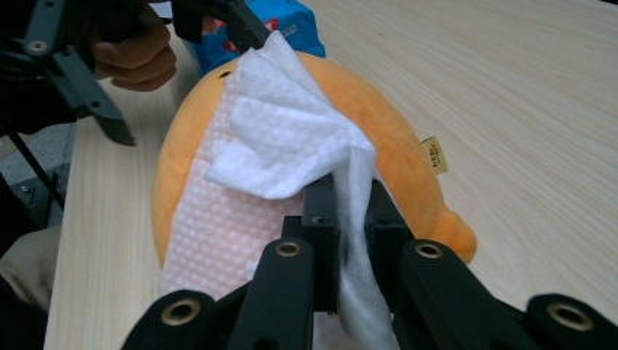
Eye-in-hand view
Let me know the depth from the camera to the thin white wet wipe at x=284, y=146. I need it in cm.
9.2 cm.
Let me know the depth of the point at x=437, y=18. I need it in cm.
39.3 cm.
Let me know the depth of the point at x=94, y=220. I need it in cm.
22.1 cm.
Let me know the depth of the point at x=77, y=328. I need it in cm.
16.9 cm.
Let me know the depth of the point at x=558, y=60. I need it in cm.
30.0 cm.
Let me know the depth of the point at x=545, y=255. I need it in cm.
17.0 cm.
